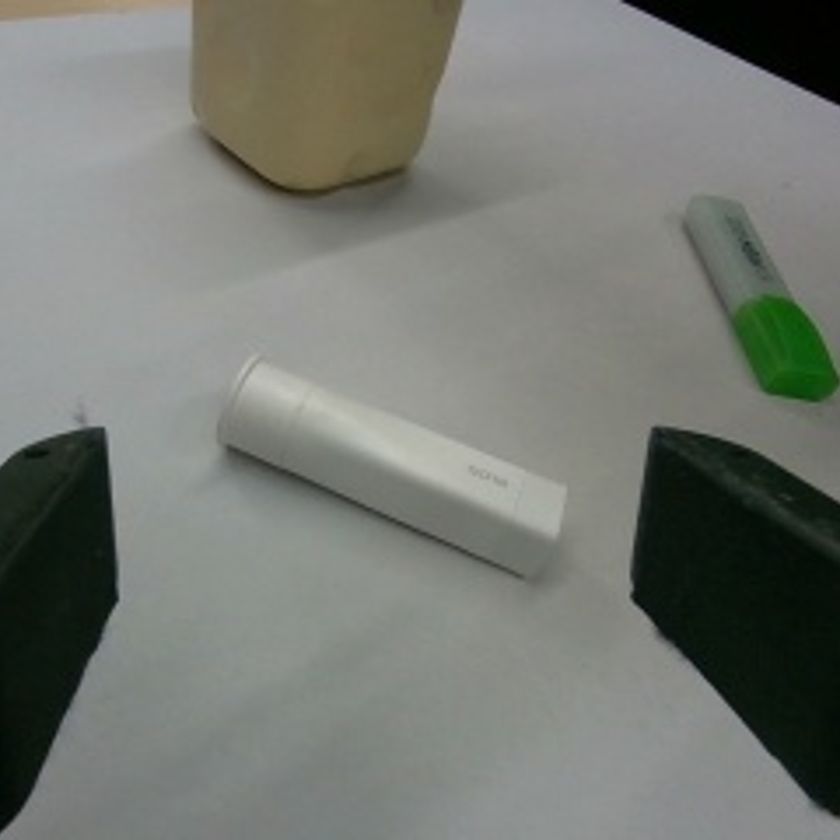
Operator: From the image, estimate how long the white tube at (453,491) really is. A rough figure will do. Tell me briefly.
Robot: 9 centimeters or so.
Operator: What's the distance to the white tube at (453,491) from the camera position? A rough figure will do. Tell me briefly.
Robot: Looks like 19 centimeters.
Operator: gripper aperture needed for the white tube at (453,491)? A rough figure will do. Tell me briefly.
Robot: 2 centimeters wide.
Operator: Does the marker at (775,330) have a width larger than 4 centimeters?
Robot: nope
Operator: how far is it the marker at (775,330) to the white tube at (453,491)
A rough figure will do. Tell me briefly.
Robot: Around 16 centimeters.
